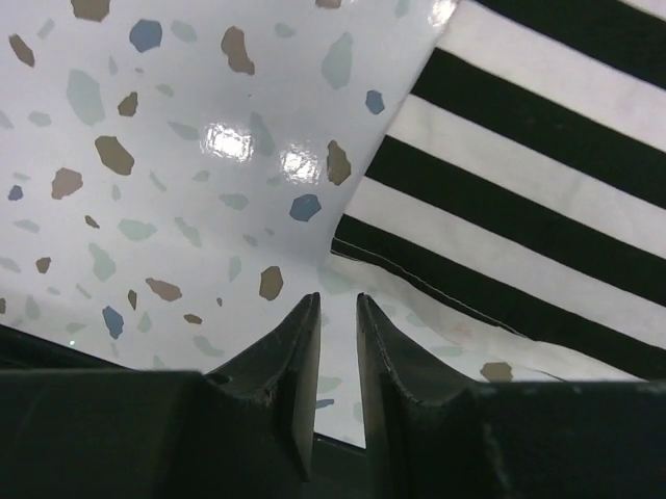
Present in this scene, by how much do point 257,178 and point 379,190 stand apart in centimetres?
5.7

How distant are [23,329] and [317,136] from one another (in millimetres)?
222

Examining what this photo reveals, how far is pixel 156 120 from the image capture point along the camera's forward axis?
187 mm

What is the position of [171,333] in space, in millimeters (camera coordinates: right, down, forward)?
(-98, 44, 234)

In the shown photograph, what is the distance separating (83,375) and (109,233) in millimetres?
208

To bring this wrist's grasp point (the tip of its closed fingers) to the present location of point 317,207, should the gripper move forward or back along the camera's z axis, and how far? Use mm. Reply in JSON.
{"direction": "forward", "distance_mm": 43}

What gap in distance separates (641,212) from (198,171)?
19.9 cm

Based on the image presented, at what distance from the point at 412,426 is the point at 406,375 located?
29 mm

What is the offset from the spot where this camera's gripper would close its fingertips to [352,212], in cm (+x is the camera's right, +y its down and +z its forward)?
(0.6, -3.8, 4.2)

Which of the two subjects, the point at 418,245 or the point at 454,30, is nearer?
the point at 454,30

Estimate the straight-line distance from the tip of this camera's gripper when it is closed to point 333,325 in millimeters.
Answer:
70

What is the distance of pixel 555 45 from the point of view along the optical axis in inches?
6.06

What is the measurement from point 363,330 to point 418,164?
0.300 feet

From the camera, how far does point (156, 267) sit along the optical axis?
21.9cm

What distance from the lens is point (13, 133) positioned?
200 mm

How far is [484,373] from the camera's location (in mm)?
216

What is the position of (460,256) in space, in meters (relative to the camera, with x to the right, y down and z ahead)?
(0.056, 0.000, 0.192)

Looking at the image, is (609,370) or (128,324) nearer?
(609,370)

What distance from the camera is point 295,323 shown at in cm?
11.2

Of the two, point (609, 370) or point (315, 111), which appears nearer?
point (315, 111)

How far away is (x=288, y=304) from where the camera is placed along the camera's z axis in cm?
21.6

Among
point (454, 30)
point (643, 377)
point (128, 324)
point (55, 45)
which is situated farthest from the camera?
point (128, 324)

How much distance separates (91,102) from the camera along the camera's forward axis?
0.618 feet

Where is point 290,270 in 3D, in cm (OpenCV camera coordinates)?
(-2.6, 0.8, 20.8)

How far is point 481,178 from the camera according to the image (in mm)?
177

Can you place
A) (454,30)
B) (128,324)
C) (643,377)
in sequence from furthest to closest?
(128,324)
(643,377)
(454,30)

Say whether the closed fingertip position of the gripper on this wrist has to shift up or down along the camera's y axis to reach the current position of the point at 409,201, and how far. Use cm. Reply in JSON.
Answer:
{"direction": "up", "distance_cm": 4.3}
